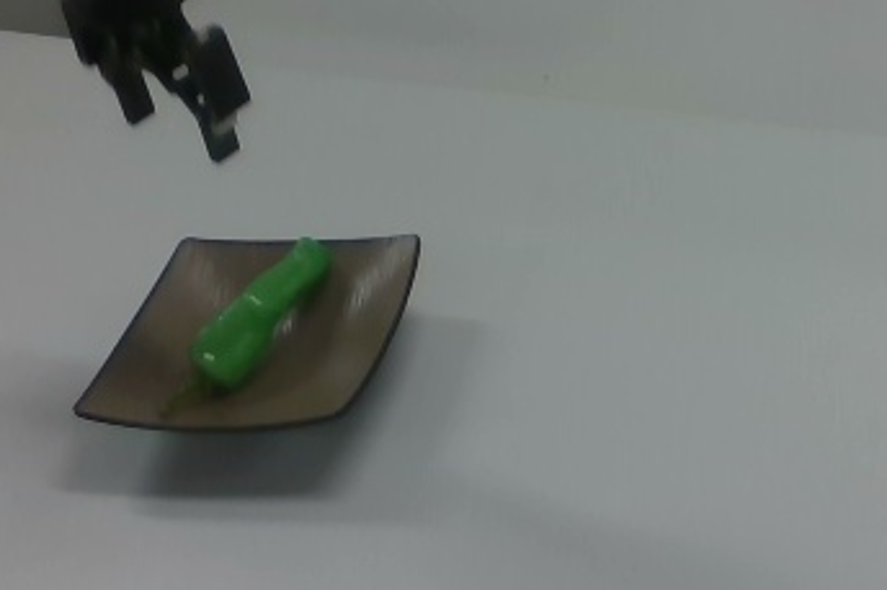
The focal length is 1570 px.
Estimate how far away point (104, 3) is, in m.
0.972
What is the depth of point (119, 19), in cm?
97.8
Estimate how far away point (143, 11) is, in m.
0.979
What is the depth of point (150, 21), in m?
0.994
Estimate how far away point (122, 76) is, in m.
1.082
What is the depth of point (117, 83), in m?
1.081
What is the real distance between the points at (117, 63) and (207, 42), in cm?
10.2
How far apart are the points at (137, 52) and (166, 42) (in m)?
0.025
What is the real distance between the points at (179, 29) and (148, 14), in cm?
2.6
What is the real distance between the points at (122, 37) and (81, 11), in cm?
4.5
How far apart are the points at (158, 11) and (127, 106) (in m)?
0.129
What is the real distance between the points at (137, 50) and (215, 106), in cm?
6.4
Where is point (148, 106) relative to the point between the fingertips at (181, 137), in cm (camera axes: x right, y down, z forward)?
-2.9, -2.2, 2.5
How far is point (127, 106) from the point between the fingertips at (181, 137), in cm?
4.7
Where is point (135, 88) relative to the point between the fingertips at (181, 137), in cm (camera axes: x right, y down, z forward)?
-3.5, -3.4, 1.1
